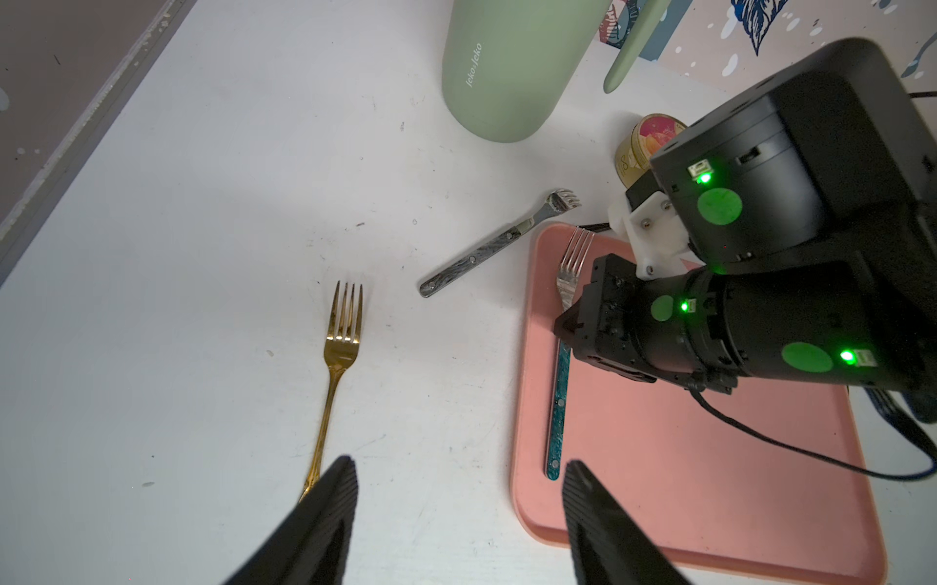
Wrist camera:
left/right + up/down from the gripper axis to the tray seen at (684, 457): 20.6 centimetres right / 18.3 centimetres down
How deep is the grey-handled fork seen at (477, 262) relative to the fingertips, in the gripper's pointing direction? 22.6 centimetres
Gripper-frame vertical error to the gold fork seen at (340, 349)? 7.7 centimetres down
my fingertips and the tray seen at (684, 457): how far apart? 31.0 centimetres
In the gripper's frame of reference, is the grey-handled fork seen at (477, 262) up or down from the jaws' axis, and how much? 3.4 centimetres down
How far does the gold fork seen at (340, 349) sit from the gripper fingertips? 19.9 centimetres
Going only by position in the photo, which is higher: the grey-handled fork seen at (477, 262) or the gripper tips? The grey-handled fork seen at (477, 262)
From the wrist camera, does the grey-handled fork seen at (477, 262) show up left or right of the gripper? Right
